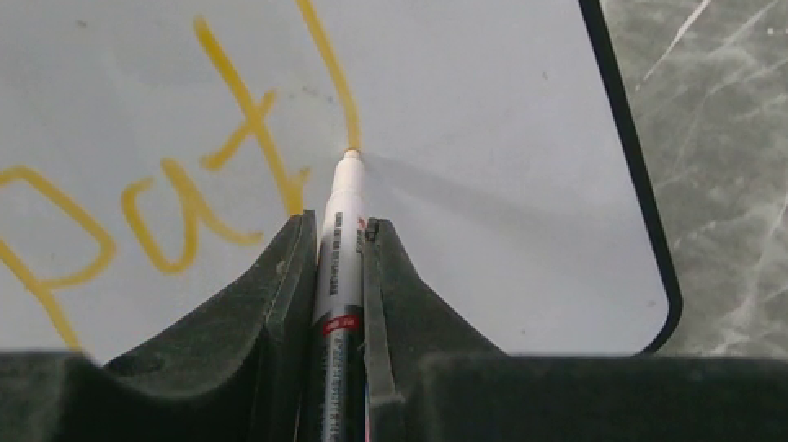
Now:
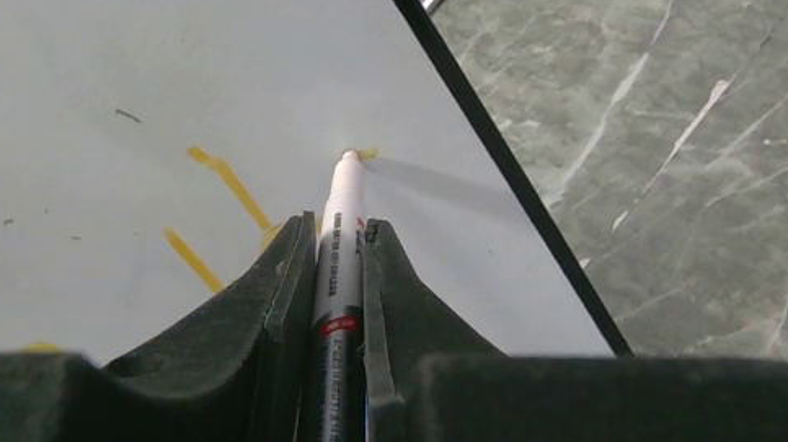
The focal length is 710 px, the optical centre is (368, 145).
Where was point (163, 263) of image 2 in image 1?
[195, 70]
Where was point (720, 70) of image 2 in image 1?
out of view
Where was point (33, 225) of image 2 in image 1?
[28, 3]
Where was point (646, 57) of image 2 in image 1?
out of view
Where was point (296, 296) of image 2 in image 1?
on the gripper
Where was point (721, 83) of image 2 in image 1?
out of view
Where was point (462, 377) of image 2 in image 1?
on the gripper
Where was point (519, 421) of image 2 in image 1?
on the gripper
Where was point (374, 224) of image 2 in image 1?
on the gripper
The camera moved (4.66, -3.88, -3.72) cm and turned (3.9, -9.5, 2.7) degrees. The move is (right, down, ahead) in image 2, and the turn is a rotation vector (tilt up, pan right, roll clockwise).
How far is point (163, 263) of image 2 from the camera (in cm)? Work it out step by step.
Match in image 1: (195, 70)
Lens distortion: small
Without the rotation = (195, 70) rotated by (-3.9, 9.5, -2.7) degrees = (314, 125)
Shift in x = 314 - 163 = 151 px
Pixels from centre = 314 - 368 = -54 px
Depth = (focal length * move right - pixels from centre * move ahead) / shift = (710 * 4.66 - (-54) * (-3.72)) / 151 = (3308.6 - 200.88) / 151 = 3107.72 / 151 = 20.6 cm
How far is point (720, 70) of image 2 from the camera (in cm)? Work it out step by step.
Match in image 1: out of view, so can't triangulate
Depth by eye ~ 34.5 cm
